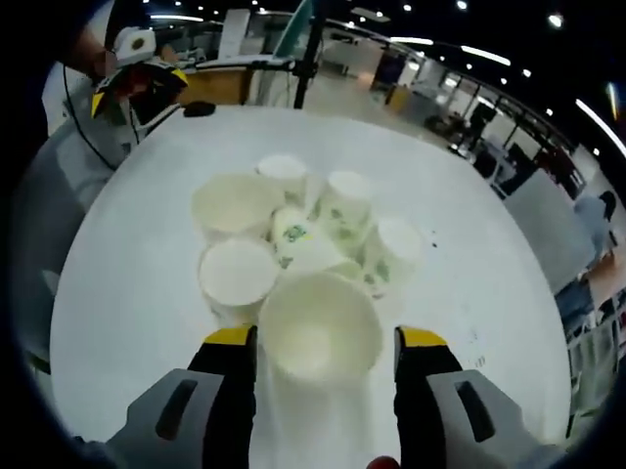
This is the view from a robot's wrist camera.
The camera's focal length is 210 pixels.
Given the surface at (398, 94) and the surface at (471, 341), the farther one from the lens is the surface at (398, 94).
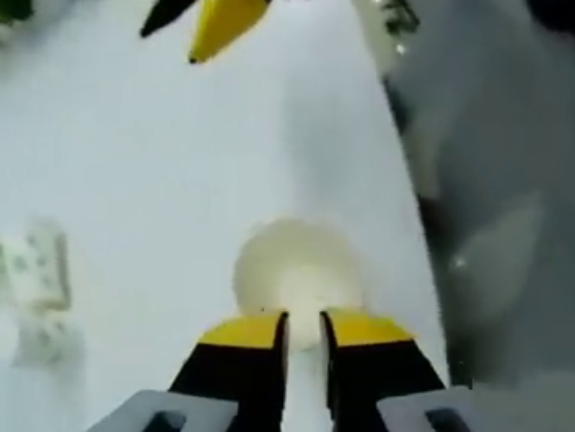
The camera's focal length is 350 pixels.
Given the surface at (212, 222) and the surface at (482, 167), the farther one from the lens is the surface at (212, 222).
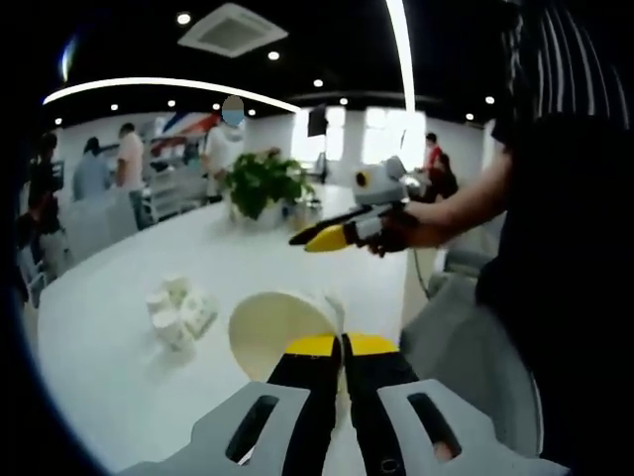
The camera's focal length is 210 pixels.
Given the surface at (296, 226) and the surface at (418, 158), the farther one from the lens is the surface at (418, 158).
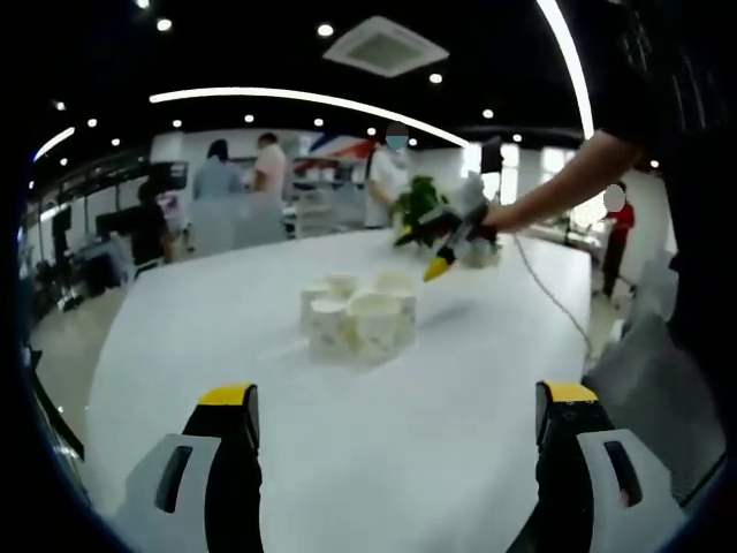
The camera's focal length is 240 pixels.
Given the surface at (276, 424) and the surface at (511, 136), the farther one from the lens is the surface at (511, 136).
